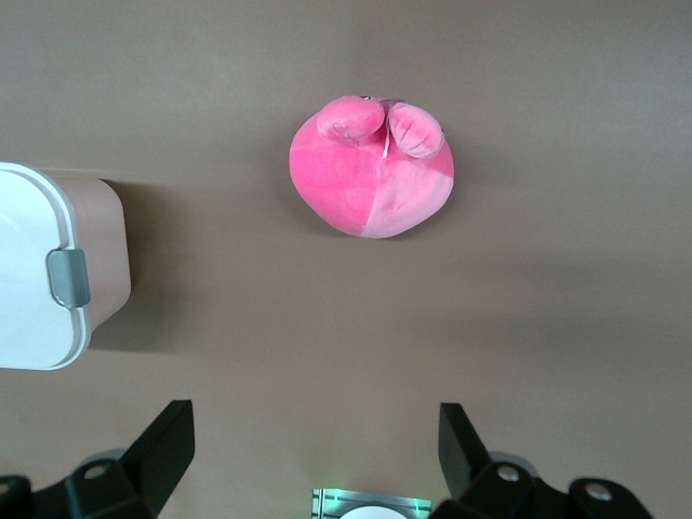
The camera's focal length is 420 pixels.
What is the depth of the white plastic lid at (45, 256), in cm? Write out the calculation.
Physical size ≈ 22.0 cm
Edges: (45, 175), (45, 369)
Size in the image = 369 − 175 = 194 px
Depth = focal length × physical size ÷ size in the image = 420 × 22.0 ÷ 194 = 47.6 cm
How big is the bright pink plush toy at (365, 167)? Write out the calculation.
Physical size ≈ 17.7 cm
Edges: (290, 167), (452, 167)
Size in the image = 452 − 290 = 162 px
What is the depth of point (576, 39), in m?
0.488
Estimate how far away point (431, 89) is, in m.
0.514
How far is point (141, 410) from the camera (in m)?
0.672
